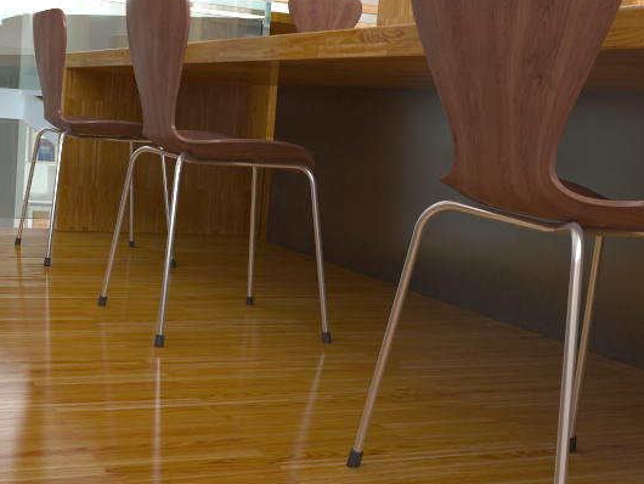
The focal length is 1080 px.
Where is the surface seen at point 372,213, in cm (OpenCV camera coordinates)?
(15, -8, 319)

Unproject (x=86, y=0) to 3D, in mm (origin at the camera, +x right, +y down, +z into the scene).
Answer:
(-807, -828, 3672)

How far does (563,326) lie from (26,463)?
1.42 m

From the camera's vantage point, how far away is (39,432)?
146 centimetres

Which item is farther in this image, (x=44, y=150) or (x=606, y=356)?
(x=44, y=150)

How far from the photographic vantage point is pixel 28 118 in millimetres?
3624

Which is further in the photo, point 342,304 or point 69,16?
point 69,16

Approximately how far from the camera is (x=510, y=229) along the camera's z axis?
2.60 m

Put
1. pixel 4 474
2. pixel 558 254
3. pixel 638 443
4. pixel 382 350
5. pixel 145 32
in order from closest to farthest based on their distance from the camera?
pixel 4 474 < pixel 382 350 < pixel 638 443 < pixel 145 32 < pixel 558 254

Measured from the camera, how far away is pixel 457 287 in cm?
279

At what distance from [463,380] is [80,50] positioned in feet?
7.28

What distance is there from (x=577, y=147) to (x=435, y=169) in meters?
0.57

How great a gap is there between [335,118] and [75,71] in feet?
3.03

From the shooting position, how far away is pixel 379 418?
1671 mm

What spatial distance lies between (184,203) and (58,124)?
90 cm

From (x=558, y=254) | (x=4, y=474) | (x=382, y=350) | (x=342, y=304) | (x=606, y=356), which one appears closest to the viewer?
(x=4, y=474)

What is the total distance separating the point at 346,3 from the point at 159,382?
144 inches

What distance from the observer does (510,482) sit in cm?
142

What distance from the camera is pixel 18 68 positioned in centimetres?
358

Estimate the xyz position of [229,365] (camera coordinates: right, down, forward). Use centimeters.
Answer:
(-17, 22, 194)

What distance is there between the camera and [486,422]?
1.70 m

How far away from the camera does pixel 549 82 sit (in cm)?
112
